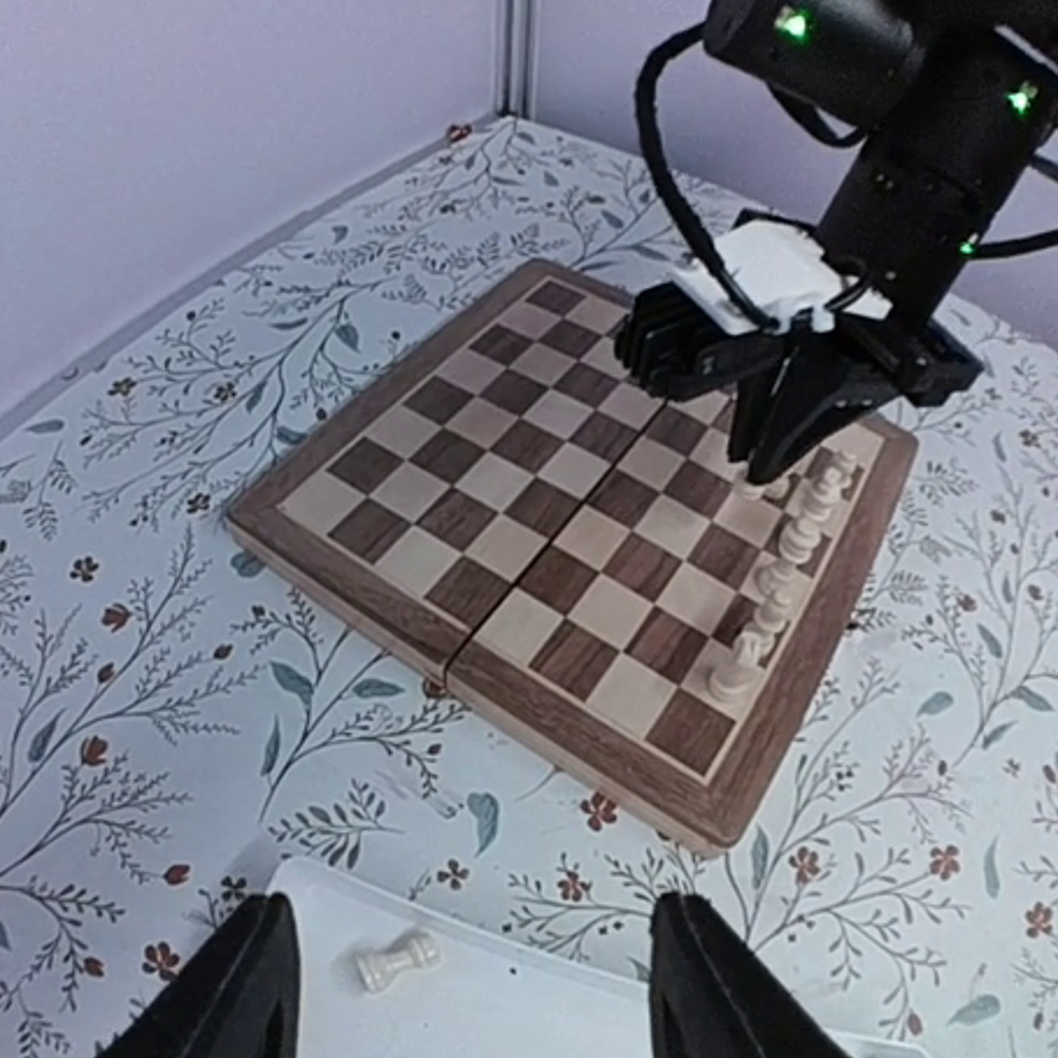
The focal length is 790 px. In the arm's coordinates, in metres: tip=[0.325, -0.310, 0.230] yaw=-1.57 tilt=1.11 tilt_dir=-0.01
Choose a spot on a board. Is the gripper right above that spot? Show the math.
Board: at (542, 531)
Spot straight below the gripper: (463, 1017)
Gap right in the image ≈ 0.037 m
Gap up in the image ≈ 0.218 m
Image right, in the arm's axes = (cos(yaw), sin(yaw)) = (cos(-1.57), sin(-1.57)) = (0.001, -1.000)
Image up, in the arm's axes = (-sin(yaw), cos(yaw)) = (1.000, 0.001)
Move = gap right × image right + gap up × image up = 0.037 × (0.001, -1.000) + 0.218 × (1.000, 0.001) = (0.218, -0.037) m
Target = tip + move = (0.325, -0.310) + (0.218, -0.037) = (0.543, -0.347) m
Distance to move = √(0.218² + (-0.037)²) = 0.221 m
Lined up (within 0.02 m)? 0.221 ≥ 0.02, so no
